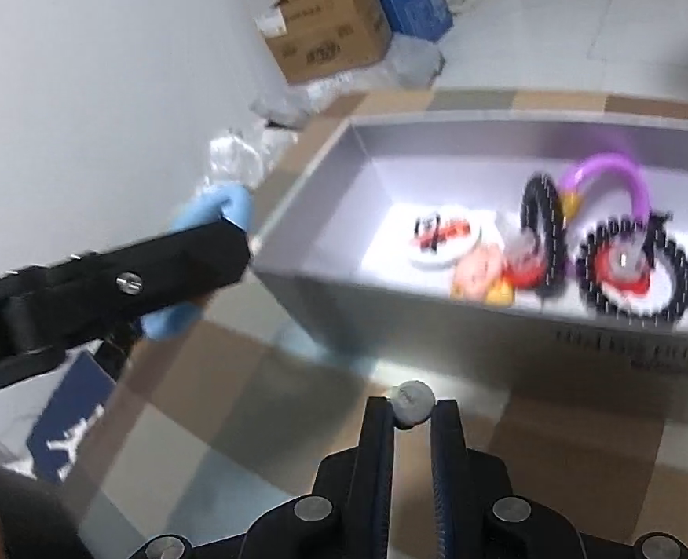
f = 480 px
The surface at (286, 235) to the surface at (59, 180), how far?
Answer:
0.866 meters
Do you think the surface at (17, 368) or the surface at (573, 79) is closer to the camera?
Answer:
the surface at (17, 368)
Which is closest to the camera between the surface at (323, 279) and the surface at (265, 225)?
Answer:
the surface at (323, 279)
